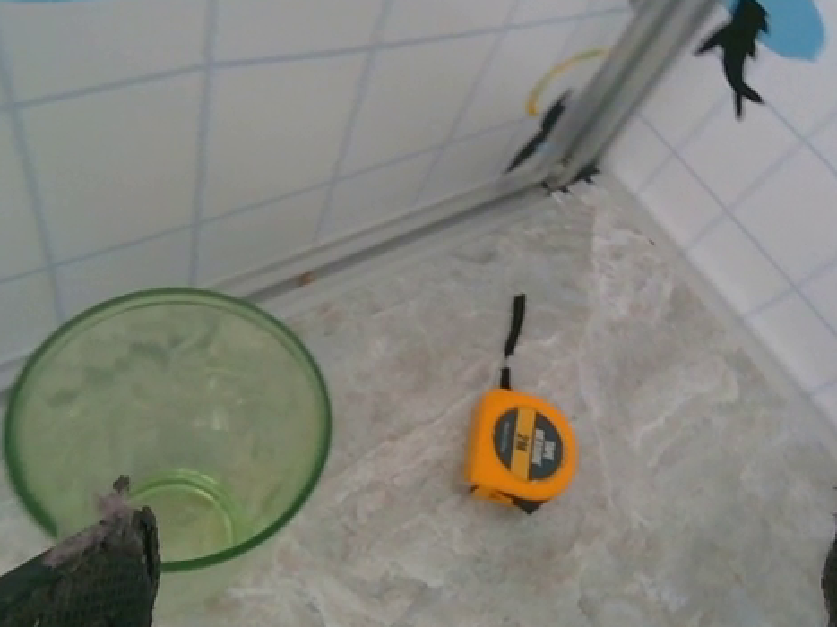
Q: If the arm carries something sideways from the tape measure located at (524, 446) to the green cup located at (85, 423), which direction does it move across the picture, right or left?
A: left
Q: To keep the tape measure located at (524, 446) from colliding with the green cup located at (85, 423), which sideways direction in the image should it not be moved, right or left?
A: left
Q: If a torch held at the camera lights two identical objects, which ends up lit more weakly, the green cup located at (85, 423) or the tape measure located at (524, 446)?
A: the tape measure
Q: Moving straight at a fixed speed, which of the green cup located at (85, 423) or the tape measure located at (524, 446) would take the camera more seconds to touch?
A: the tape measure
